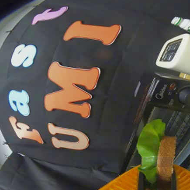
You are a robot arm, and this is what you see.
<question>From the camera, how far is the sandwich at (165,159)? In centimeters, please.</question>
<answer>9.6</answer>
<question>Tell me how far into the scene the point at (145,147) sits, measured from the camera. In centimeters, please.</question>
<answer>11.5</answer>
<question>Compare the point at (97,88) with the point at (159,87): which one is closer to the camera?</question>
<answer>point at (159,87)</answer>
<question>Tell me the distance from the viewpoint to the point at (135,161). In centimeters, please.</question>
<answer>28.1</answer>
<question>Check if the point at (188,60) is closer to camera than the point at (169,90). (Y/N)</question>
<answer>N</answer>
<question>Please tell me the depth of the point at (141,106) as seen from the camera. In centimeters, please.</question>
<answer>23.5</answer>
